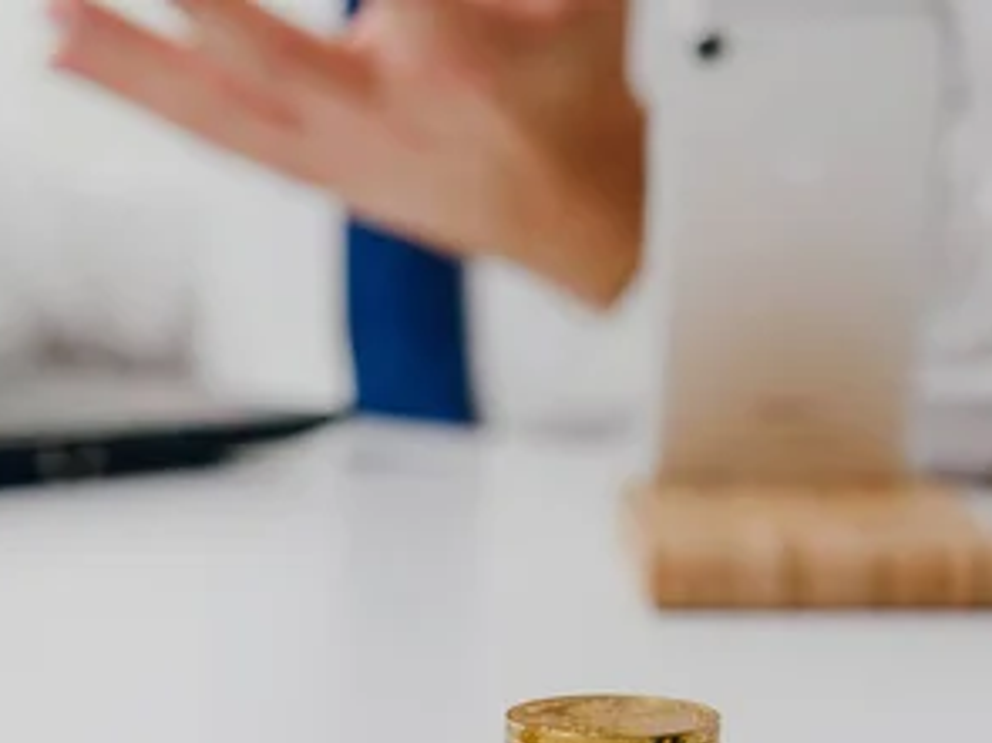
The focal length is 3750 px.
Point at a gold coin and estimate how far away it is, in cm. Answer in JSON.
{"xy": [613, 724], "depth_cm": 42.9}
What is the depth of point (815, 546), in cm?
59.1
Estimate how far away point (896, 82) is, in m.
0.62
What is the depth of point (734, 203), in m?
0.63
